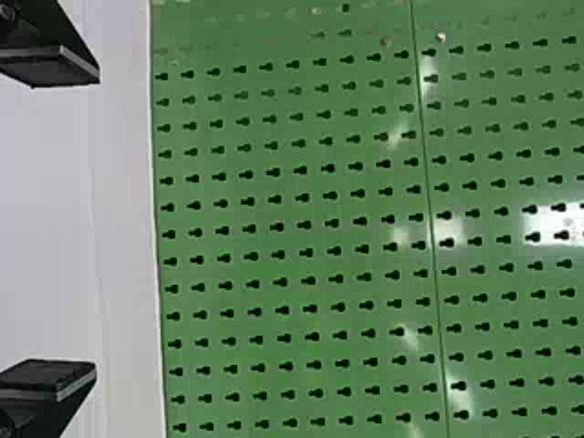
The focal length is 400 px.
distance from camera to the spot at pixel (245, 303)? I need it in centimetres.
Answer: approx. 71.1 centimetres
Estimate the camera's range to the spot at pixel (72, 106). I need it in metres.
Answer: approx. 0.631 metres
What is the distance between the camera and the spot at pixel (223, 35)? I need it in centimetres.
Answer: approx. 75.2 centimetres
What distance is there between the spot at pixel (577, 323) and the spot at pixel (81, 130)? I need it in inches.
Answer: approx. 35.8 inches
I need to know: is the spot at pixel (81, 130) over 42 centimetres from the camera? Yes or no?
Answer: yes
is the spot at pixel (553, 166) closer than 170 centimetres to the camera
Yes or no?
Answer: yes
